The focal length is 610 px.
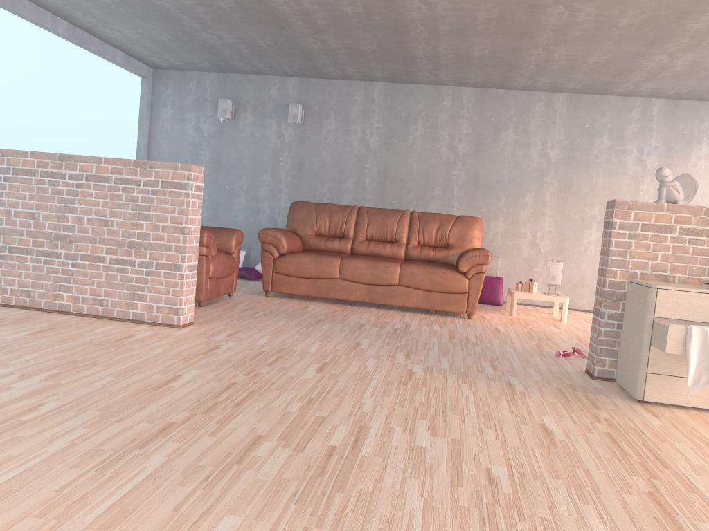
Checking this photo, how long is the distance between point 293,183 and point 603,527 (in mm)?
6233

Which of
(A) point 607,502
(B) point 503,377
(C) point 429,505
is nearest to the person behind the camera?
(C) point 429,505

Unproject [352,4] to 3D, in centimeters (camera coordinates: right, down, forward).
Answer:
(-1, -203, 478)

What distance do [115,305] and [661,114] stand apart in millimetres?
6060

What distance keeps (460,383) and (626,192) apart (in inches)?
187

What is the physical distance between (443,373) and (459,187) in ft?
13.7

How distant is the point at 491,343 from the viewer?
176 inches

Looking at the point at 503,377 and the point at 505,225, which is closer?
the point at 503,377

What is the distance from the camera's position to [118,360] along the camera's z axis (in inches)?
119

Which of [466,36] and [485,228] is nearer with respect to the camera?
[466,36]

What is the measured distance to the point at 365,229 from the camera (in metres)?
6.37

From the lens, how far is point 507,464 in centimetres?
213

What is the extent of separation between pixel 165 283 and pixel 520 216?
4.53 metres

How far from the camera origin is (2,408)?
87.3 inches

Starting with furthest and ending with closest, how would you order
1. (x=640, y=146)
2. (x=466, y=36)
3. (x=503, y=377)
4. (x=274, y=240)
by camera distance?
1. (x=640, y=146)
2. (x=274, y=240)
3. (x=466, y=36)
4. (x=503, y=377)

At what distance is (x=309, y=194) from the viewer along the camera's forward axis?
7.51 metres

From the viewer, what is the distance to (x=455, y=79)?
6.82 metres

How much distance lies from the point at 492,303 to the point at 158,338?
4.23 meters

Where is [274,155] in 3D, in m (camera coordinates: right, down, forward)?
(-0.98, -1.36, 7.55)

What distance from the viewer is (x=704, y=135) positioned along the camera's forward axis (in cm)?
680

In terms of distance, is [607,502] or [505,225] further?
[505,225]

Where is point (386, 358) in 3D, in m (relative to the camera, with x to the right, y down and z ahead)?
(0.19, 0.55, 3.64)

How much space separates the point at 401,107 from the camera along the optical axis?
728 cm
